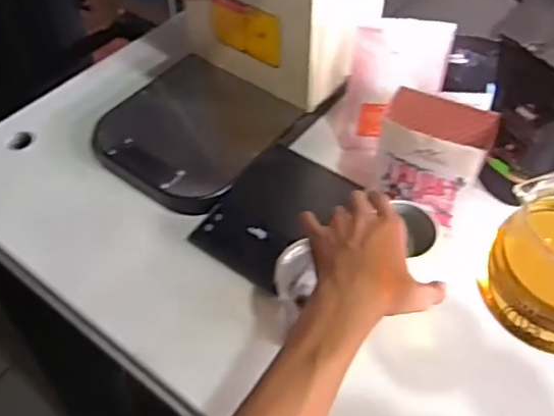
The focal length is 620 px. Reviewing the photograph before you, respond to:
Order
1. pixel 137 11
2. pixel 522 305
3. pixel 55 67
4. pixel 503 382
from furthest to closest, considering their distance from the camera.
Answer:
pixel 137 11 > pixel 55 67 > pixel 503 382 > pixel 522 305

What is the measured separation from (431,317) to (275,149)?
0.936 feet

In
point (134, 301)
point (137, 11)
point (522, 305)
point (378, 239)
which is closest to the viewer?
point (522, 305)

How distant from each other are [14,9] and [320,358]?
133.4 cm

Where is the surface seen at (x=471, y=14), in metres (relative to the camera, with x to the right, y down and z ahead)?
(0.798, -0.794, 2.470)

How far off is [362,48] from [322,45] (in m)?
0.068

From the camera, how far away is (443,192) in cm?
67.5

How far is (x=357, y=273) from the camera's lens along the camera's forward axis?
45.1 centimetres

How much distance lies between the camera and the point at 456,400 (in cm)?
61.0

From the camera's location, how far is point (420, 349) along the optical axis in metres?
0.637

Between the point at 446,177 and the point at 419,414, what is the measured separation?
0.241 m

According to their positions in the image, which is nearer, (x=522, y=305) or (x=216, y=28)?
(x=522, y=305)

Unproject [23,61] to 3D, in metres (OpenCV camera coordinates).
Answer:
(-0.623, -0.361, 1.521)

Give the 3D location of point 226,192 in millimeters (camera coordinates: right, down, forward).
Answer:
(-62, -20, 762)

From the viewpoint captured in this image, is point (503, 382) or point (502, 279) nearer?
point (502, 279)

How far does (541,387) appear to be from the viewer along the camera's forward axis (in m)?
0.609

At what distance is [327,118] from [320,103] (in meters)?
0.034

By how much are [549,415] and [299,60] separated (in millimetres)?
501

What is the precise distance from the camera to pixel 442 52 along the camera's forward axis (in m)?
0.703

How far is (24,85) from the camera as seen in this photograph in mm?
1557

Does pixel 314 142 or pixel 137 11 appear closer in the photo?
pixel 314 142

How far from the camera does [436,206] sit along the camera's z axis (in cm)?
69.1

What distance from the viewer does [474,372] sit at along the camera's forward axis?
24.62 inches
